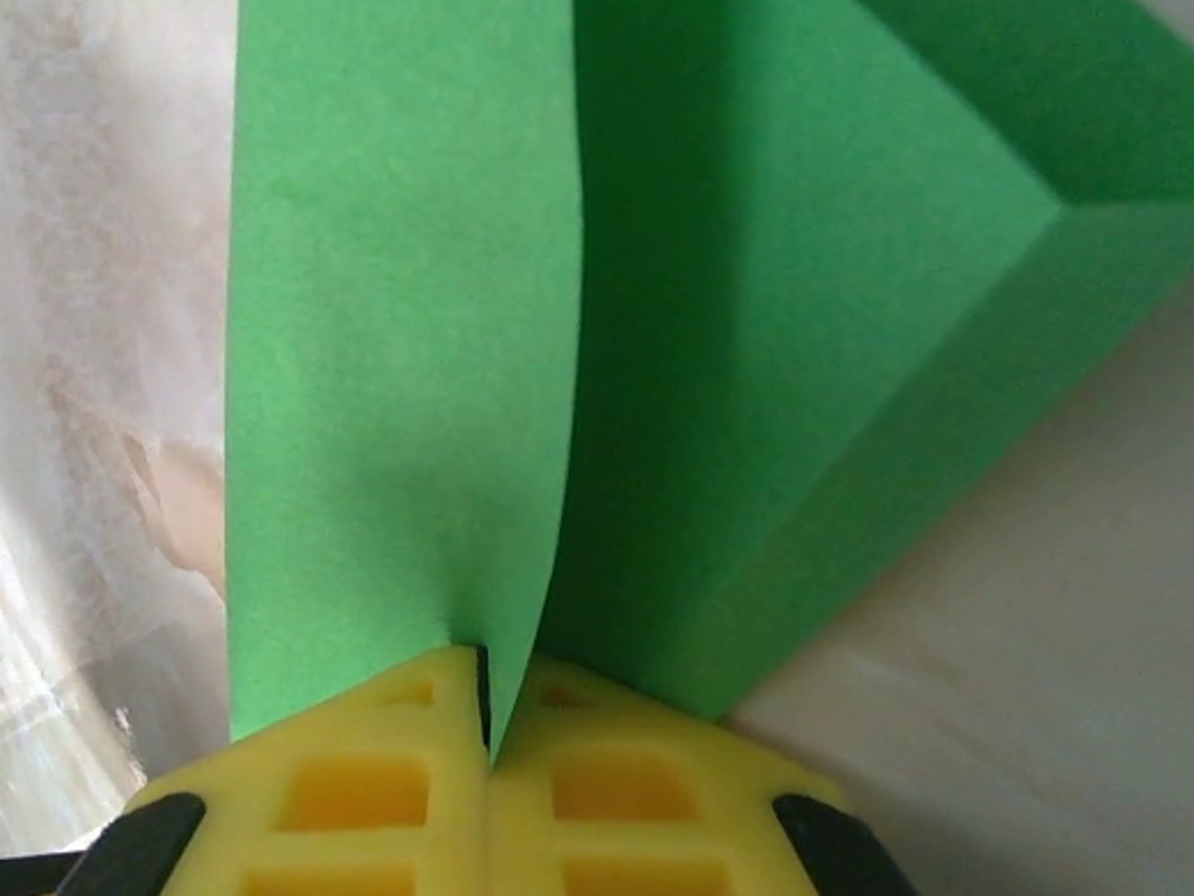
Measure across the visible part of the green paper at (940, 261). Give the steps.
Actual size ≈ 3.9 cm
Edges: (588, 246), (1186, 272)
Size in the image = sqrt((1186 - 588)^2 + (272 - 246)^2) = 599 px
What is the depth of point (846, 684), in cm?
6.6
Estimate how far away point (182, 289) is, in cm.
13.0
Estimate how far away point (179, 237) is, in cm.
12.7
